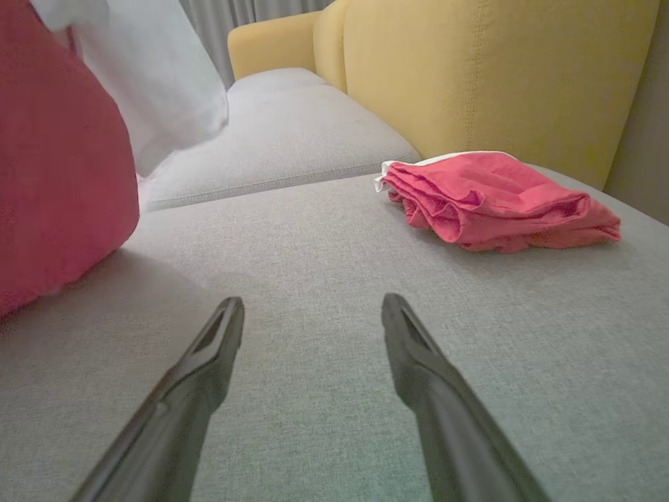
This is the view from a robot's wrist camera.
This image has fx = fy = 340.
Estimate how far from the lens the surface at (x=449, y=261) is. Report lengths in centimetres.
27.6
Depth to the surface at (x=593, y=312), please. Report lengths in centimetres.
22.6
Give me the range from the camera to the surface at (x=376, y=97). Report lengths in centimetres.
103.9
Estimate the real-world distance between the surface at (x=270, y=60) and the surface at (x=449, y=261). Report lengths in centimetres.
278.2
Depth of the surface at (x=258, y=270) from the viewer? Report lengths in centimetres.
28.5
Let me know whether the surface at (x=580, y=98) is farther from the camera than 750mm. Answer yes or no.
No
